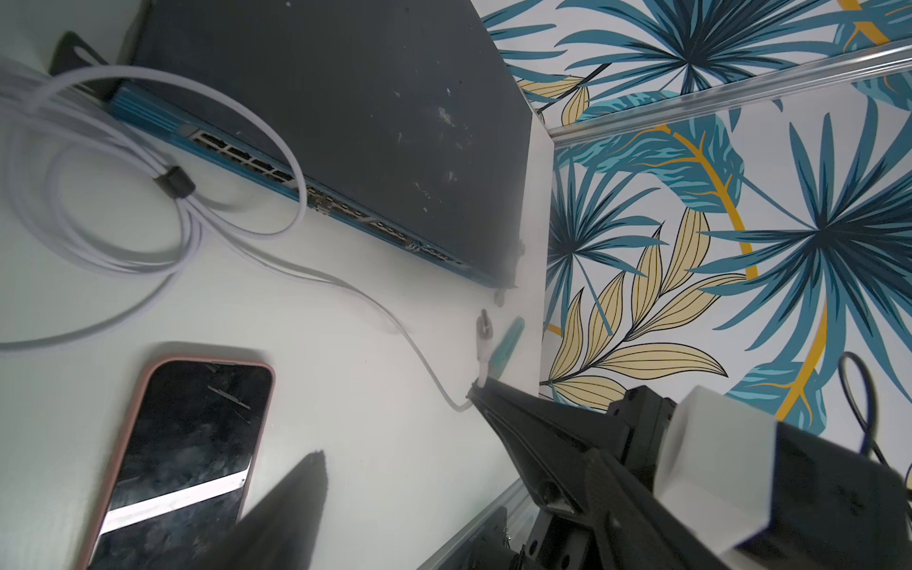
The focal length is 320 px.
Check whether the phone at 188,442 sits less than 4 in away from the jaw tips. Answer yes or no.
No
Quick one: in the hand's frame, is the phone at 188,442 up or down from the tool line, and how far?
Down: 3.2 in
